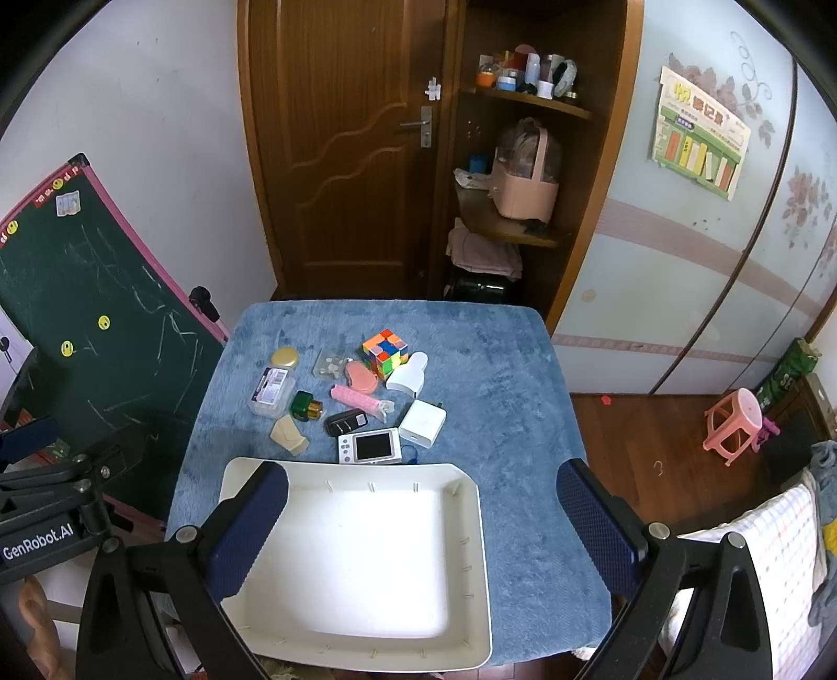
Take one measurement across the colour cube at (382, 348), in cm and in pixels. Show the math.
Actual size ≈ 6.4 cm
Edges: (372, 336), (396, 366)
Size in the image = sqrt((396 - 372)^2 + (366 - 336)^2) = 38 px
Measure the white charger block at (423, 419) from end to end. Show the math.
Actual size ≈ 6.3 cm
Edges: (412, 443), (431, 404)
Size in the image = sqrt((431 - 412)^2 + (443 - 404)^2) = 43 px
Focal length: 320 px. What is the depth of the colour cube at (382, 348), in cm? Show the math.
Distance = focal length * actual size / size in the image = 320 * 6.4 / 38 = 53.9 cm
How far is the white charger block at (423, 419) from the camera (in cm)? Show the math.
Distance = focal length * actual size / size in the image = 320 * 6.3 / 43 = 46.9 cm
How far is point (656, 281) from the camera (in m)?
0.85
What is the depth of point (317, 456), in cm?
44.9
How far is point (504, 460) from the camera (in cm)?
45.8
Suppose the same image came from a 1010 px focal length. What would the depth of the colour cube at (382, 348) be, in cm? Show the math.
Distance = focal length * actual size / size in the image = 1010 * 6.4 / 38 = 170.1 cm
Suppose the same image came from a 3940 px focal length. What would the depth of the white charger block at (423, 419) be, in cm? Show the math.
Distance = focal length * actual size / size in the image = 3940 * 6.3 / 43 = 577.3 cm
